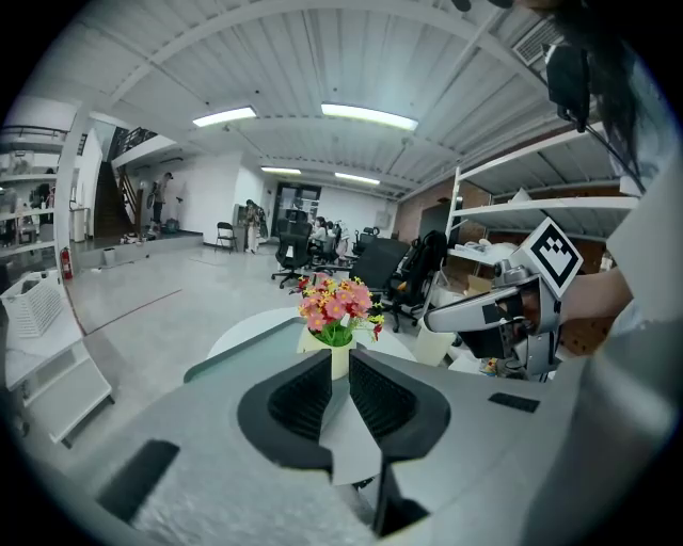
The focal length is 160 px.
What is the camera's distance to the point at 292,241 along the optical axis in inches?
86.06

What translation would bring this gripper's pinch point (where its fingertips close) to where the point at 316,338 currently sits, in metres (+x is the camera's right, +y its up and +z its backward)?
(-0.055, -0.073, -0.178)

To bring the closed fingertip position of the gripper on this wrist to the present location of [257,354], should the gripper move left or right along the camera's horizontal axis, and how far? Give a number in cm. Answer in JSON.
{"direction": "left", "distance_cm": 19.1}

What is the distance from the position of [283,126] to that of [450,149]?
3152mm

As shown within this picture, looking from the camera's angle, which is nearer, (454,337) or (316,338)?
(316,338)

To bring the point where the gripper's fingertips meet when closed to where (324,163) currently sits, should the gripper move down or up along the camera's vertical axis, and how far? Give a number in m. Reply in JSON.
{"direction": "up", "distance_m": 3.124}

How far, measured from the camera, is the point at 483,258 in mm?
1036

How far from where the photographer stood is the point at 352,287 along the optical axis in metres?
0.30

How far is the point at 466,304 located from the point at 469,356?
1152 mm

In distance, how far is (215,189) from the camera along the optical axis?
3.44m

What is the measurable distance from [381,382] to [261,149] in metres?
5.15

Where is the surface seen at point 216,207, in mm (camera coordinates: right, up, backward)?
(-3409, 1748, -3564)

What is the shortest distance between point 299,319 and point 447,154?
11.929ft

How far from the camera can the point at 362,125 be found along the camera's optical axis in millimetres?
2179

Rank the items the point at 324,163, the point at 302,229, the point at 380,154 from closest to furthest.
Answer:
the point at 302,229
the point at 380,154
the point at 324,163

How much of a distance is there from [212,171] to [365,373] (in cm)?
556.0

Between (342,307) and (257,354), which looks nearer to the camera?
(342,307)

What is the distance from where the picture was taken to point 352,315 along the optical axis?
25.6 centimetres

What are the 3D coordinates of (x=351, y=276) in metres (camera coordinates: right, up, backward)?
(0.087, -0.046, -1.402)

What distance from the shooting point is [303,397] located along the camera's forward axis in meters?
0.07

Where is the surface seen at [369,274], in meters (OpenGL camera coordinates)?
(0.212, -0.023, -1.202)

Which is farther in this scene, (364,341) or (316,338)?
(364,341)

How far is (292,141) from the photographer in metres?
3.00

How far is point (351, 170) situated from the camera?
13.541 ft

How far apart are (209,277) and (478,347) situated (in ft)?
9.85

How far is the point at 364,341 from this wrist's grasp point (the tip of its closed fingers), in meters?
0.36

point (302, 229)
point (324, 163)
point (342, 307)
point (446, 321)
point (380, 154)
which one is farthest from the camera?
point (324, 163)
